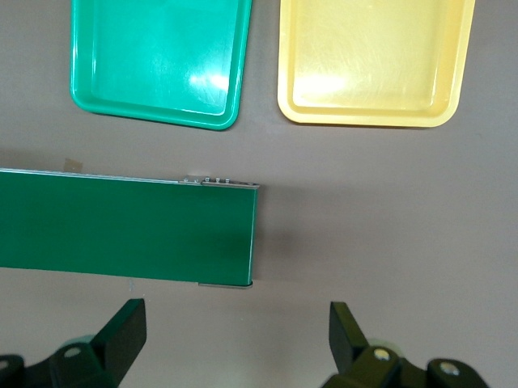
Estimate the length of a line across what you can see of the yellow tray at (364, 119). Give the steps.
Real size ≈ 26.6 cm
Edge pixels: (278, 63), (464, 63)
Apparent size = 464 - 278 = 186 px
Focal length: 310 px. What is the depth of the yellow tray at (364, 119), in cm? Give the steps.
Distance = focal length * real size / apparent size = 310 * 26.6 / 186 = 44.3 cm
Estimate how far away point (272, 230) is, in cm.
52.5
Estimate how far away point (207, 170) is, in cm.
50.7
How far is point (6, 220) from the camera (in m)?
0.46
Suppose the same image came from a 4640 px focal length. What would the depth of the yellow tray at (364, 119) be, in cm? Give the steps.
Distance = focal length * real size / apparent size = 4640 * 26.6 / 186 = 663.6 cm
